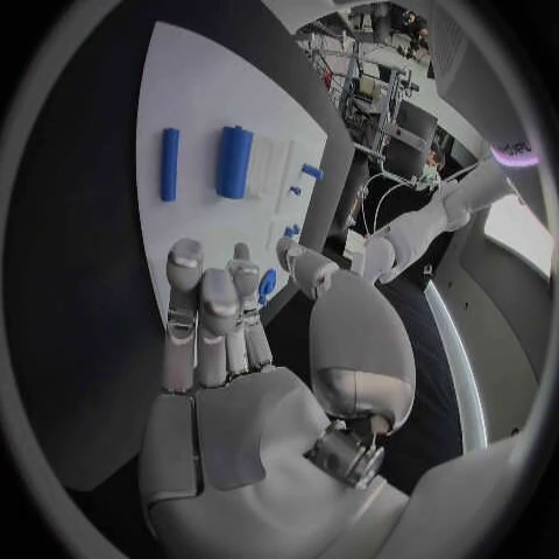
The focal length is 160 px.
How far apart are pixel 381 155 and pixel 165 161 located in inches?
54.56

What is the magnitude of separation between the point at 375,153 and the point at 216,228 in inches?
51.81

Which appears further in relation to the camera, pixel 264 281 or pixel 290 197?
pixel 264 281

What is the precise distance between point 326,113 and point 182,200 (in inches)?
13.17

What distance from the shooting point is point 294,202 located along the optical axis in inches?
12.26

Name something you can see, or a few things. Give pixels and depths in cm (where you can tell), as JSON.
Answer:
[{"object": "cylinders", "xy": [233, 161], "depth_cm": 12.8}, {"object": "board", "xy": [198, 104]}]

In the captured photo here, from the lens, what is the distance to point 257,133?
0.528 feet

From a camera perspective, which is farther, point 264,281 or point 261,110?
point 264,281

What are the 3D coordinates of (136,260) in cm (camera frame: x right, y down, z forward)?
(-13.4, -1.4, 11.4)

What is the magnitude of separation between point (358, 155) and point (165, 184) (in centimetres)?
152.6

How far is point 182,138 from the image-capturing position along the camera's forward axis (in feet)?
0.326

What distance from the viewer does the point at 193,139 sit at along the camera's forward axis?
0.108m

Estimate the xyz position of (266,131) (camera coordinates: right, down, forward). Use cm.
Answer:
(-1.3, -15.5, 16.8)

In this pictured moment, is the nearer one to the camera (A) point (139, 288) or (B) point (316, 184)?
(A) point (139, 288)

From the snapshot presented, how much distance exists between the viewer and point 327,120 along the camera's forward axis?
10.89 inches

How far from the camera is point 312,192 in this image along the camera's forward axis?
0.384m

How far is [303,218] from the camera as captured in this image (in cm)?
39.9

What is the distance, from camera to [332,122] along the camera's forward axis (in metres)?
0.298
